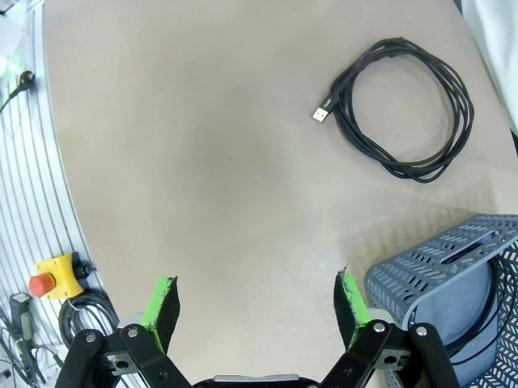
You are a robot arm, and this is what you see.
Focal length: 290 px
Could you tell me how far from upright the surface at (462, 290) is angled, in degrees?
90
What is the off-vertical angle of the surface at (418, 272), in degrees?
5
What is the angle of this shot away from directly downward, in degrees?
2
